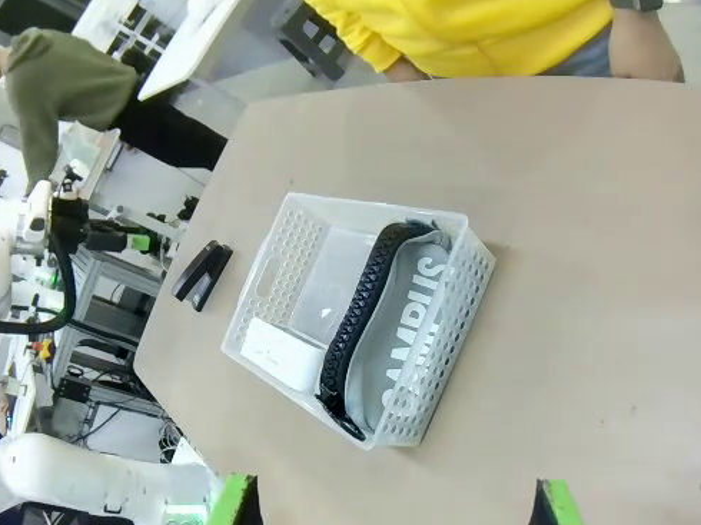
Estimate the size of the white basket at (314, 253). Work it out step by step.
Physical span: about 21.5 cm
Edge pixels: (312, 413), (398, 206)
Span in pixels = sqrt((398 - 312)^2 + (413 - 206)^2) = 224 px
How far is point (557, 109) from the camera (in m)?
0.474
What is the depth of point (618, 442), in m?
0.353
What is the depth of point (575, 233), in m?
0.427
